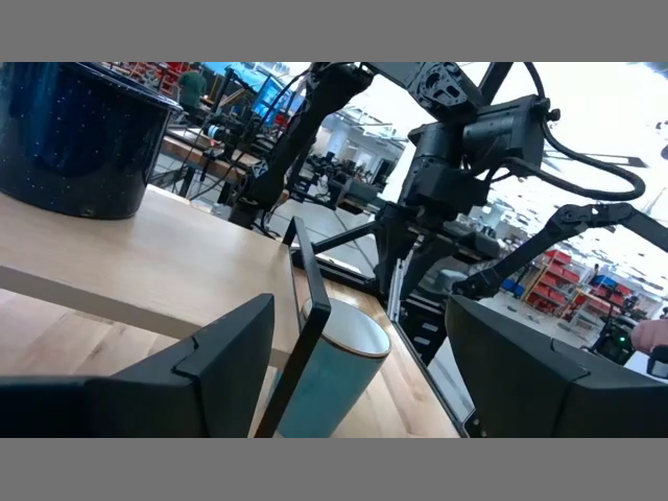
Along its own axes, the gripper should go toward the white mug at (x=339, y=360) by 0.8 centimetres to the left and 13.2 centimetres down.
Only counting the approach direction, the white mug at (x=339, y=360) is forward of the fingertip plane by 14.7 centimetres.
